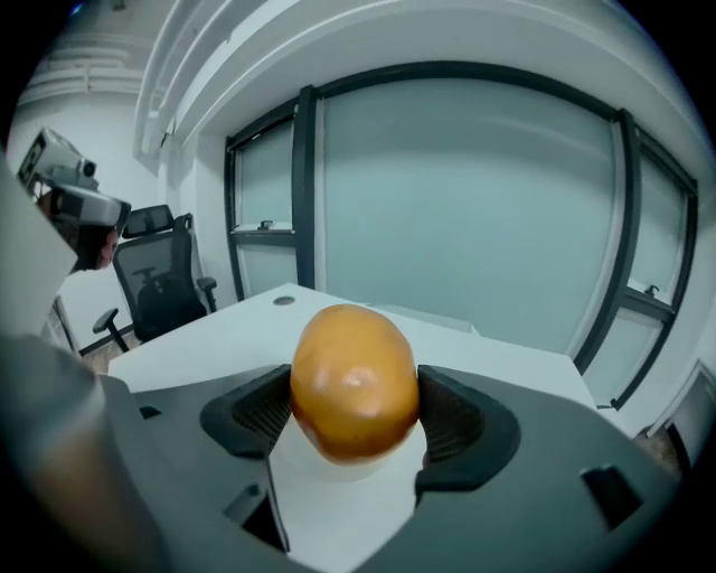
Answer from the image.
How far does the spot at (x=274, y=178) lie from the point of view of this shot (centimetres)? It's roughly 99.6 cm from the lens.
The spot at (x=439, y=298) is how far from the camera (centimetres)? Approximately 81.6 cm.
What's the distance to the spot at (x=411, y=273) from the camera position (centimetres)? 84.0 cm or so.
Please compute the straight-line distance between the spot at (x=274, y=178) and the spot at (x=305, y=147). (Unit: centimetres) That's roughly 38.8 cm.
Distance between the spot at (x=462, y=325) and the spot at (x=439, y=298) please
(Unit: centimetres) Around 19.4 cm.
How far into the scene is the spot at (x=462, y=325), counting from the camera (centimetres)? Roughly 78.8 cm from the viewpoint.
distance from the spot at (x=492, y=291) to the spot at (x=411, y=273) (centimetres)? I get 41.5 cm.
